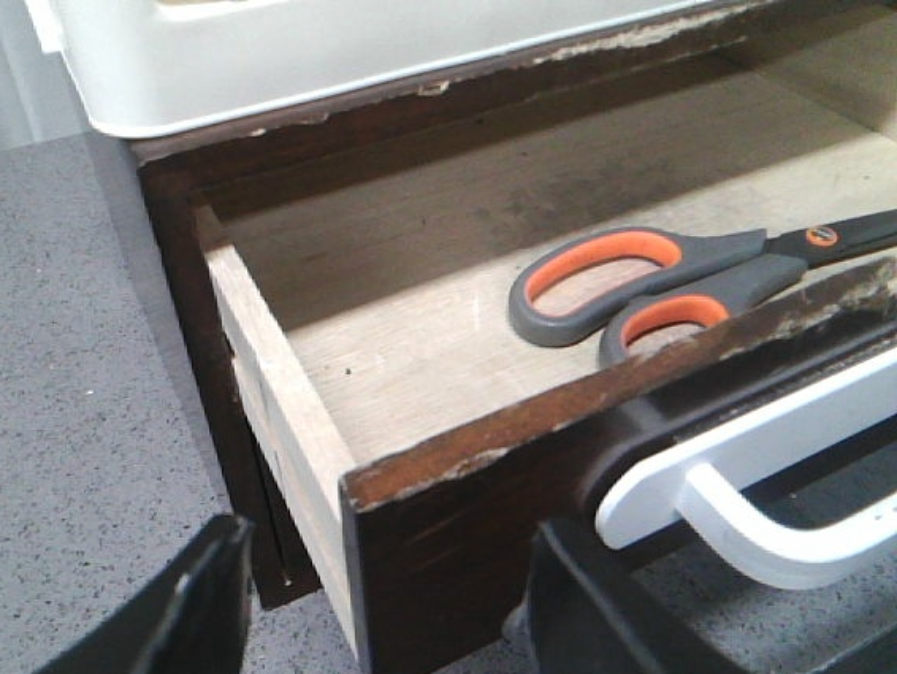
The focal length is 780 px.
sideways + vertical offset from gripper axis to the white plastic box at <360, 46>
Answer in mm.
left by 6 mm and up by 74 mm
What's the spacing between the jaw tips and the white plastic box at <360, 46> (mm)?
around 145 mm
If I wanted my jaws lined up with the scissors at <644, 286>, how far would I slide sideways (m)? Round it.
right by 0.09 m
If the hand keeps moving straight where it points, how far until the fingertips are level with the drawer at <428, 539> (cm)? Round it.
around 3 cm
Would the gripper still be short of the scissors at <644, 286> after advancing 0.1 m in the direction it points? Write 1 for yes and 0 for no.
1
